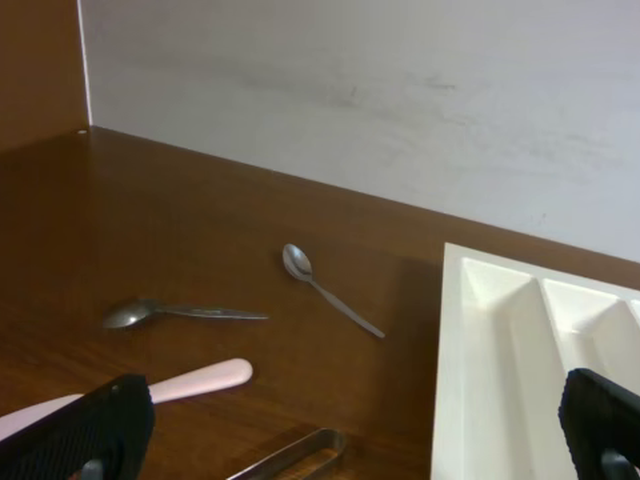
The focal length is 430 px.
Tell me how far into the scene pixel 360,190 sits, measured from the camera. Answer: Maybe 0.631 m.
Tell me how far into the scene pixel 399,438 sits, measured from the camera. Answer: Maybe 0.286 m.
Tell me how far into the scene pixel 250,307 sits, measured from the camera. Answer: Maybe 0.386 m.
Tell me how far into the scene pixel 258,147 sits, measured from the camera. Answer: Maybe 0.660 m.
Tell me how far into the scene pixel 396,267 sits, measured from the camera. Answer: Maybe 0.470 m.
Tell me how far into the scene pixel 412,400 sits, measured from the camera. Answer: Maybe 0.313 m.
